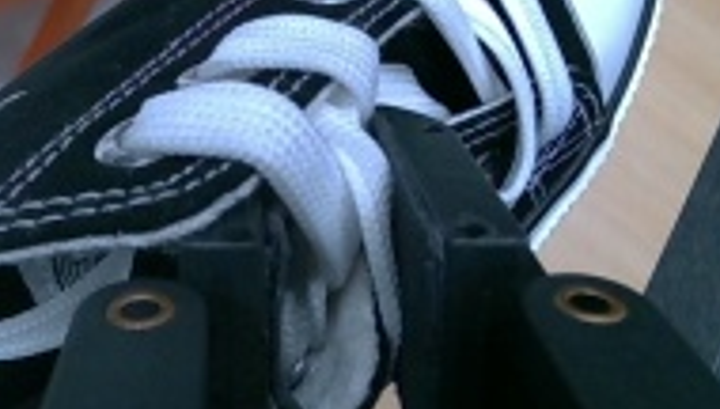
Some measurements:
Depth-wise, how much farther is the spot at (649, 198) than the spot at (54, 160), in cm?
32.4 cm
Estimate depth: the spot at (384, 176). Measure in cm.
9.8 cm
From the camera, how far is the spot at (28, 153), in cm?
9.0 cm
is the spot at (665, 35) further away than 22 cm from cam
yes
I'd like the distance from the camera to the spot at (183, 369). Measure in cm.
6.3 cm
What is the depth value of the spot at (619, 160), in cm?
41.0 cm
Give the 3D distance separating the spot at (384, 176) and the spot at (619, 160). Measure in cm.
33.5 cm
